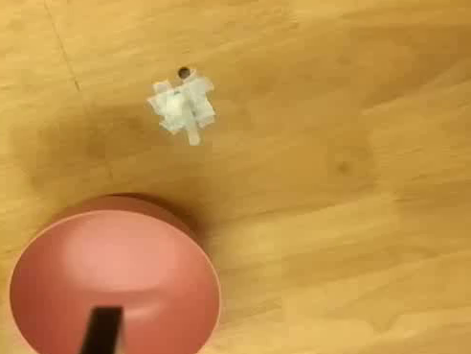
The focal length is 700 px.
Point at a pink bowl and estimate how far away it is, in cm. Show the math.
Location: (117, 253)
Edges: (36, 350), (193, 239)
Span in the image = √((193 − 36)² + (350 − 239)²) = 192 px
Real span ≈ 16.3 cm
Distance from the camera = focal length × real span / span in the image = 700 × 16.3 / 192 = 59.4 cm
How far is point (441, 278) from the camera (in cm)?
62.6
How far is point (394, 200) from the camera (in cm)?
58.4
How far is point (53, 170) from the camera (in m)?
0.568
